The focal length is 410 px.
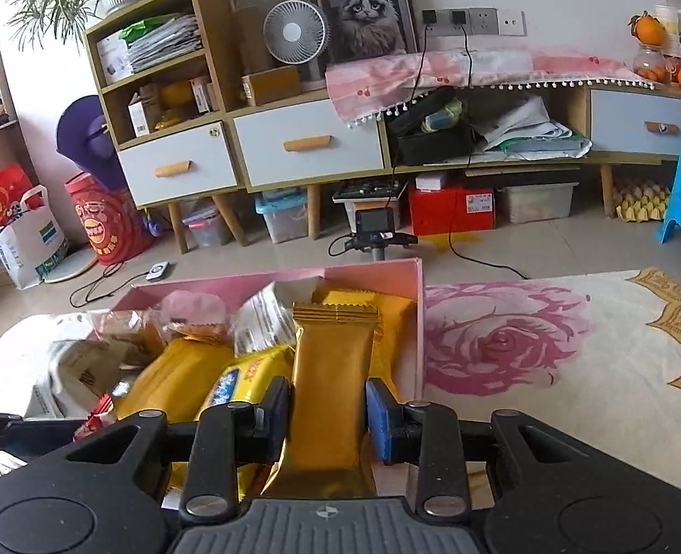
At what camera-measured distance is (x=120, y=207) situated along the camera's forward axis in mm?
1245

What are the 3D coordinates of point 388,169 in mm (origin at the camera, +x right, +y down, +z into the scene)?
(122, -272, 997)

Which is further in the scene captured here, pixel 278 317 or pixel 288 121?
pixel 288 121

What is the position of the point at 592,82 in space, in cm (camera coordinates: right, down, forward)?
(61.9, -48.1, 77.0)

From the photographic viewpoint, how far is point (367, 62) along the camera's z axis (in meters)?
0.947

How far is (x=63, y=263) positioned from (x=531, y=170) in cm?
174.4

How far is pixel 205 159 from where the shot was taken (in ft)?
3.371

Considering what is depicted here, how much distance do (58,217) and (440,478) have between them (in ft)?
6.427

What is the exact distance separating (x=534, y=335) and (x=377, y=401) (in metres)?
0.190

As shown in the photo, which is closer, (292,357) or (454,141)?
(292,357)

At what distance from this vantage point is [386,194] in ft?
3.350

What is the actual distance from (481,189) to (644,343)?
0.828 meters

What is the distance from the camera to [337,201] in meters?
1.062

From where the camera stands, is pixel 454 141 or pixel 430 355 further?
pixel 454 141

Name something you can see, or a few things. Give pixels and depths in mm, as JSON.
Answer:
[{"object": "long gold bar", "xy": [332, 369], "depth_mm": 120}, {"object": "flowered cloth", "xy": [519, 340], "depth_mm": 253}, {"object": "box", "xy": [420, 319], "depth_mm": 214}]

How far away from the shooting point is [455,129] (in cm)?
90.4

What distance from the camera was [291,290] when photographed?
0.841 ft

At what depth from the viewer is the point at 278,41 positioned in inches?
37.66
